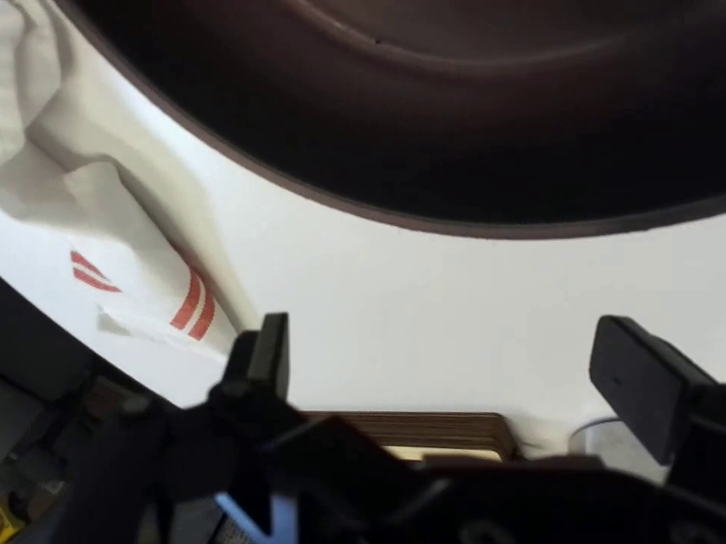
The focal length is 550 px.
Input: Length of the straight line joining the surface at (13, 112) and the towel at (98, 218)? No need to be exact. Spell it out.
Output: Seven centimetres.
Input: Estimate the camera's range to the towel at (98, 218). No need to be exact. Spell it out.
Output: Thirty-two centimetres.
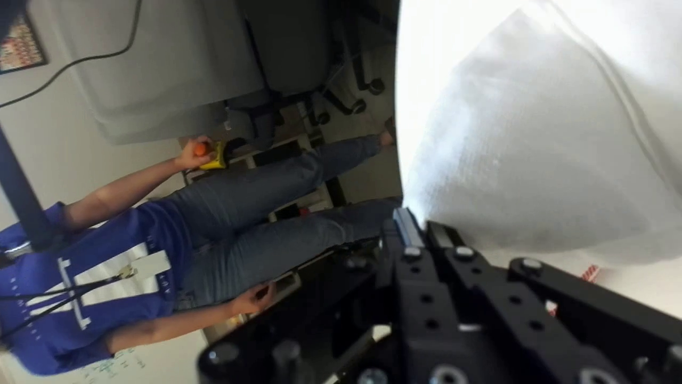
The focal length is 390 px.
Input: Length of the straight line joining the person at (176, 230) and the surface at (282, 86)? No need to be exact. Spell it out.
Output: Sixty-four centimetres.
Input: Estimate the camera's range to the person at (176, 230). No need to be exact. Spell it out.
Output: One hundred thirteen centimetres.
